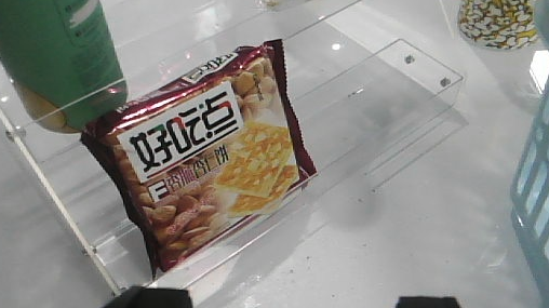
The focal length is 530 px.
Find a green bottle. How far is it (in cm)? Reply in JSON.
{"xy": [42, 22], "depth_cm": 28.0}
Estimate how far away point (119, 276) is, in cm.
39.0
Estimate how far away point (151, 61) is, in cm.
54.8
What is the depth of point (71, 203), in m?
0.432
